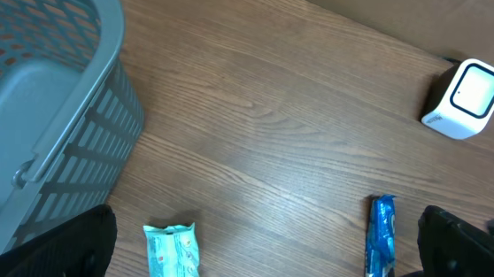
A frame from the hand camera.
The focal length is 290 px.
The teal packet at (172, 242) sideways from the fingers: how far?
=> Looks like 5.2 inches to the left.
fingers to the blue packet at (381, 235) how far
=> roughly 17.1 inches
whats the distance gripper tips -> the grey plastic basket at (62, 114)
=> approx 7.7 inches
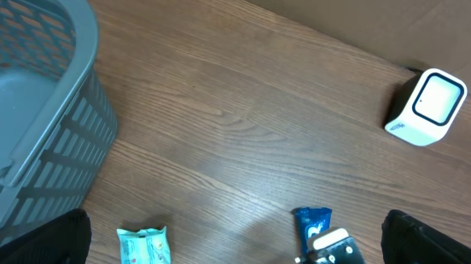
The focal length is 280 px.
The blue packet at (311, 216) sideways from the fingers: how far?
=> Looks like 5.2 inches to the right.
fingers to the teal packet at (142, 244) how far
=> roughly 14.6 inches
whats the distance gripper tips -> the grey plastic basket at (38, 123)
=> approx 7.7 inches
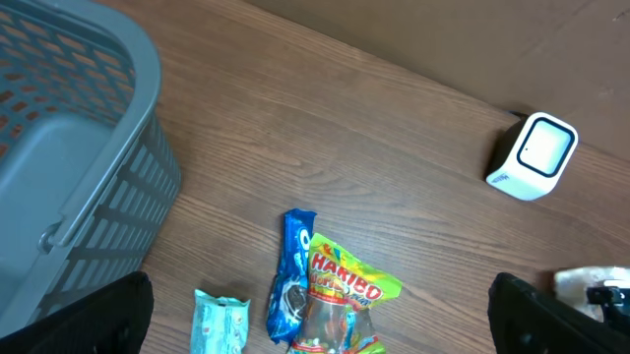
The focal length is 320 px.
The grey basket at (91, 177) sideways from the fingers: how far?
=> Looks like 6.1 inches to the left.
fingers to the blue packet at (287, 300) how far
=> roughly 14.7 inches
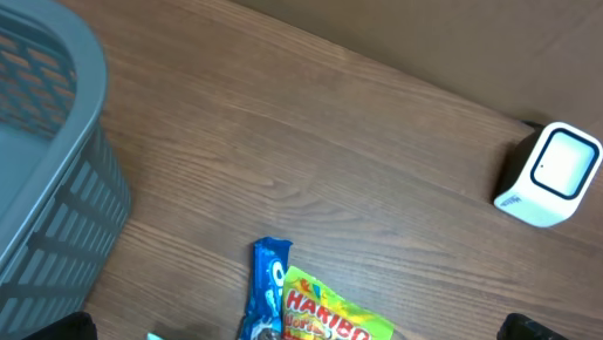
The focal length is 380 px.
The grey basket at (24, 201) sideways from the fingers: how far?
=> Looks like 6.1 inches to the left.
